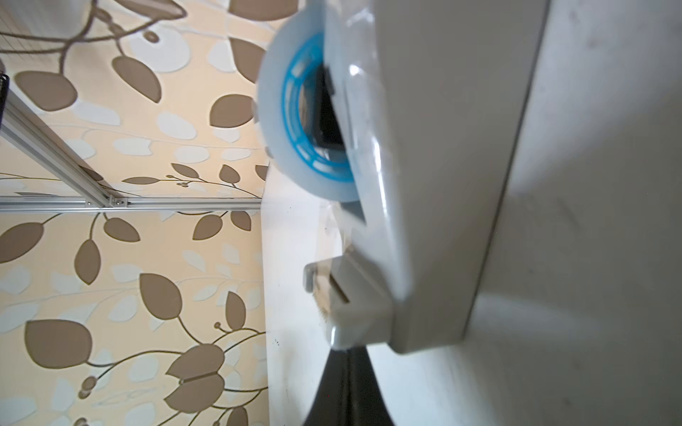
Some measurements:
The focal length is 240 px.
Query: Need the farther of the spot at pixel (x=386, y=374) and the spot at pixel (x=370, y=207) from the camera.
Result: spot at pixel (x=386, y=374)
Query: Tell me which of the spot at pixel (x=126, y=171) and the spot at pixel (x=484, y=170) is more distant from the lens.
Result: spot at pixel (x=126, y=171)
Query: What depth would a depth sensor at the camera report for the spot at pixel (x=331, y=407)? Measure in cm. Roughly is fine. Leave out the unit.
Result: 6
